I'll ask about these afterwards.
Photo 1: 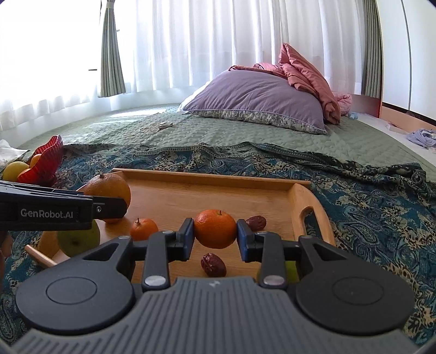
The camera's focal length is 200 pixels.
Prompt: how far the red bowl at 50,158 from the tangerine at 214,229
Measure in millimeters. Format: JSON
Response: {"answer_mm": 442}

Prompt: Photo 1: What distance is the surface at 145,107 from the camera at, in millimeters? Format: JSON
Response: {"answer_mm": 1560}

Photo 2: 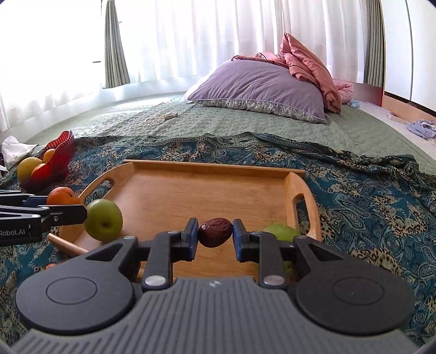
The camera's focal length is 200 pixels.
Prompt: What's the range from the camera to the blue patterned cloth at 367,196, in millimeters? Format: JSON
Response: {"answer_mm": 303}

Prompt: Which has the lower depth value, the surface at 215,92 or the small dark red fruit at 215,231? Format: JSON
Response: {"answer": "small dark red fruit at 215,231"}

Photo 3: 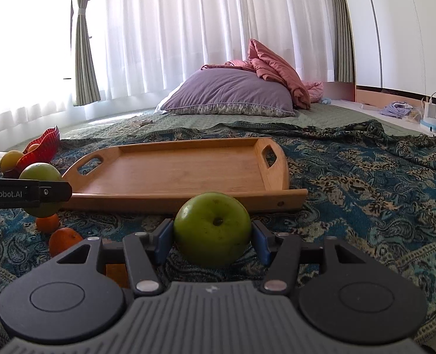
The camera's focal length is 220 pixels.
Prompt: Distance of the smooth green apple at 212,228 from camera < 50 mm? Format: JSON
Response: {"answer": false}

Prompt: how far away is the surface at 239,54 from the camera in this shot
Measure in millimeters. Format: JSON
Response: {"answer_mm": 1516}

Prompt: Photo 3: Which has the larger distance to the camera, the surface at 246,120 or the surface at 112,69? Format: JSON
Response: {"answer": "surface at 112,69"}

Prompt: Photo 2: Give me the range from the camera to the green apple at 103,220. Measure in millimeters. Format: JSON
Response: {"answer_mm": 224}

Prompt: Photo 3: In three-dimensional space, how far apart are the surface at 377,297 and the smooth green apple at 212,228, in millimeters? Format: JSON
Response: {"answer_mm": 89}

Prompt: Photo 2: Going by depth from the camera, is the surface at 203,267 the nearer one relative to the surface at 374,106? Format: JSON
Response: {"answer": true}

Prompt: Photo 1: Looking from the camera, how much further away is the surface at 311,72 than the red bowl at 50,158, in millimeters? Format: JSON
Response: {"answer_mm": 504}

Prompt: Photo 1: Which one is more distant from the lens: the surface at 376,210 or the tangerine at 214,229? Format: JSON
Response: {"answer": "surface at 376,210"}

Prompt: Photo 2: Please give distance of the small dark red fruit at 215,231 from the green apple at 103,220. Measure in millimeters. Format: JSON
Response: {"answer_mm": 178}

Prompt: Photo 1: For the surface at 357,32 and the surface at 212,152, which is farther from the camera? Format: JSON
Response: {"answer": "surface at 357,32"}

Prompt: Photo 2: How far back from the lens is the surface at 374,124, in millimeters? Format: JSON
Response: {"answer_mm": 698}

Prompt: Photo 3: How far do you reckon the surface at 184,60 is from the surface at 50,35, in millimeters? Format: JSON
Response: {"answer_mm": 1230}

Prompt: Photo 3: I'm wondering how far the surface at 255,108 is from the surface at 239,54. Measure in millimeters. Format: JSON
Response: {"answer_mm": 894}

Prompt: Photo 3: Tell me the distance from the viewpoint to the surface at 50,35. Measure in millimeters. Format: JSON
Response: {"answer_mm": 1118}

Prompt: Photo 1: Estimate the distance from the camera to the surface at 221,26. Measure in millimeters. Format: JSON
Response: {"answer_mm": 1273}

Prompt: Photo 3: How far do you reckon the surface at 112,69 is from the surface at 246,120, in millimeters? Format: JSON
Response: {"answer_mm": 1416}

